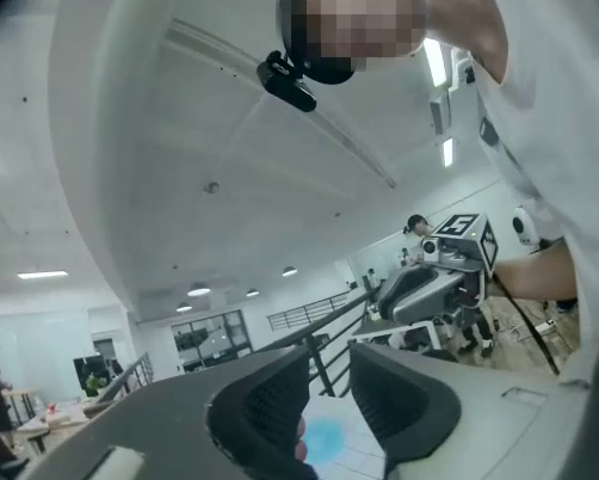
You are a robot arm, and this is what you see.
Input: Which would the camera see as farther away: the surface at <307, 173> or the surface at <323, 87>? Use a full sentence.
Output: Out of the surface at <307, 173> and the surface at <323, 87>, the one further from the camera is the surface at <307, 173>.
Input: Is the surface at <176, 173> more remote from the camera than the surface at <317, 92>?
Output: Yes.
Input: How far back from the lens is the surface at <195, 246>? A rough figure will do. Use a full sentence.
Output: The picture puts the surface at <195, 246> at a depth of 4.0 metres.
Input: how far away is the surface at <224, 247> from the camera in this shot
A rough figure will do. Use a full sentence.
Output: Relative to the camera, the surface at <224, 247> sits at a depth of 4.4 metres.
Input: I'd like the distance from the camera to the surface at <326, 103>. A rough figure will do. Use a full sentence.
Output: The z-distance from the camera to the surface at <326, 103> is 2.1 metres.
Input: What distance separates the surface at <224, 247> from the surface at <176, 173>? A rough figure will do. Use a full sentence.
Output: A string stretched from the surface at <224, 247> to the surface at <176, 173> would measure 2.4 metres.
